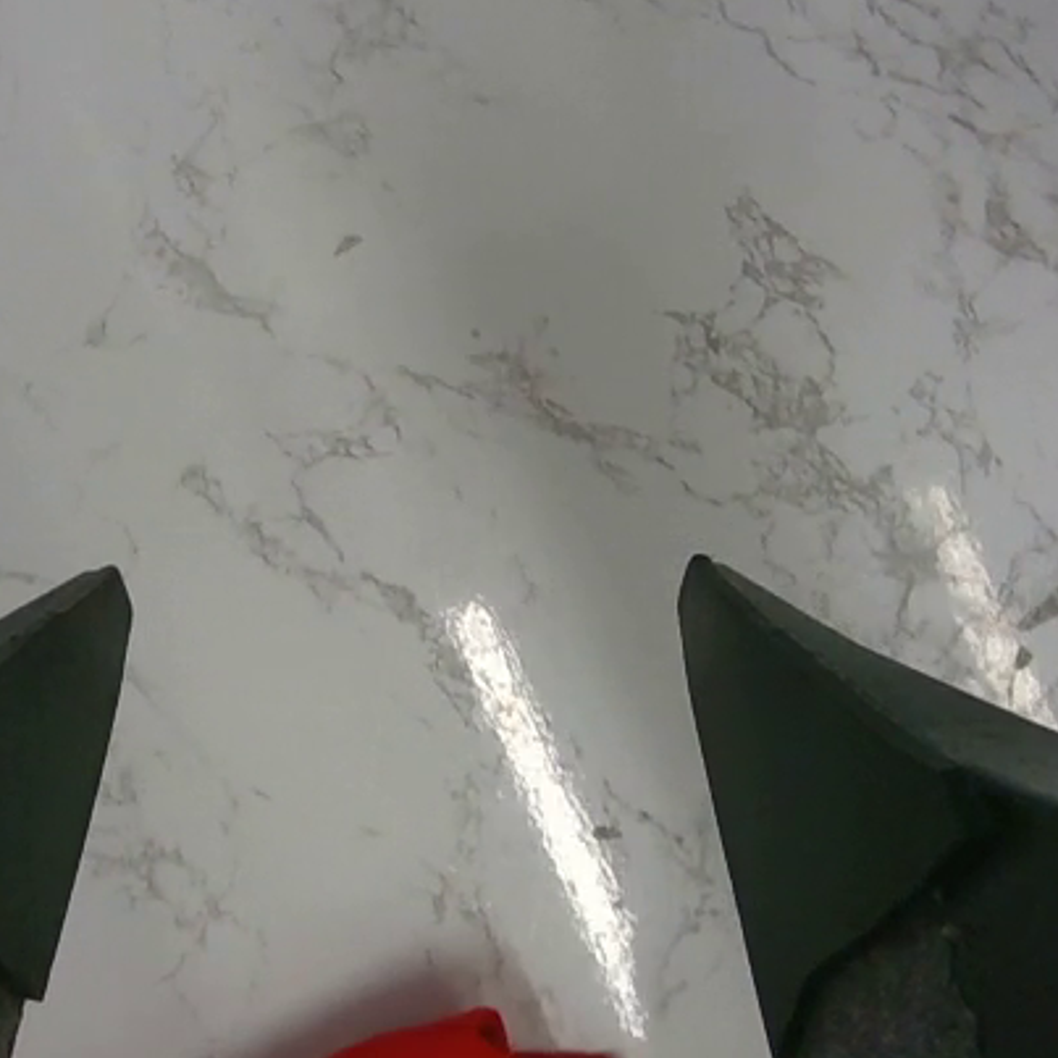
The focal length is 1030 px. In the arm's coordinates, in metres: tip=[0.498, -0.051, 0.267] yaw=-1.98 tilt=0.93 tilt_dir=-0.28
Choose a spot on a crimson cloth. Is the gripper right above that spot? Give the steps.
Crimson cloth: pixel (458, 1051)
Going straight down, the gripper lands at: (526, 532)
Error right in the picture ≈ -0.024 m
Error up in the picture ≈ -0.183 m
Picture right, in the arm's axes = (cos(yaw), sin(yaw)) = (cos(-1.98), sin(-1.98)) = (-0.398, -0.917)
Picture up, in the arm's axes = (-sin(yaw), cos(yaw)) = (0.917, -0.398)
Move = error right × picture right + error up × picture up = -0.024 × (-0.398, -0.917) + (-0.183) × (0.917, -0.398) = (-0.158, 0.095) m
Target = tip + move = (0.498, -0.051) + (-0.158, 0.095) = (0.340, 0.044) m
Distance to move = √((-0.158)² + 0.095²) = 0.184 m
Lined up (within 0.02 m)? 0.184 ≥ 0.02, so no
